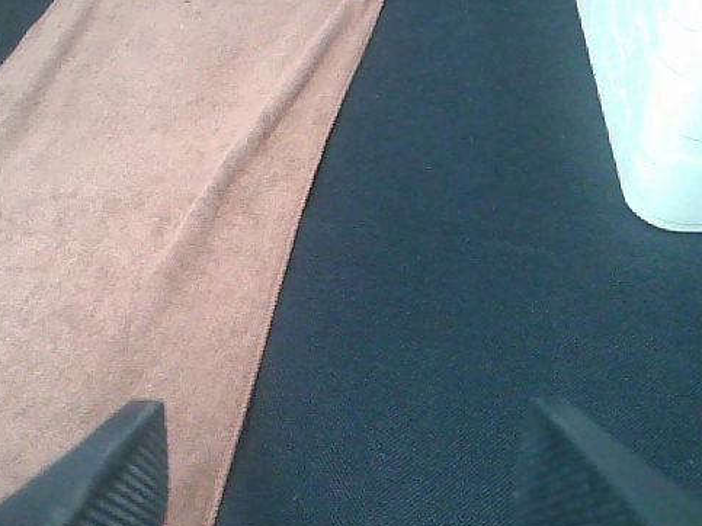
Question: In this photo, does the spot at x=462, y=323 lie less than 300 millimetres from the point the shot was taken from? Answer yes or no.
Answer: No

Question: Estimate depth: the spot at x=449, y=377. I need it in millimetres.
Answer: 407 millimetres

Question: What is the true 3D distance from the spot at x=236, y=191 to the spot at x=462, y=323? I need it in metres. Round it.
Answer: 0.18 metres

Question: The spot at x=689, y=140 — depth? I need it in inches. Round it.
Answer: 16 inches

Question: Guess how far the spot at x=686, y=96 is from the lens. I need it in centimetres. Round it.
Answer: 40 centimetres

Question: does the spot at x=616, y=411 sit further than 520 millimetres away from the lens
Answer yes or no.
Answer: No

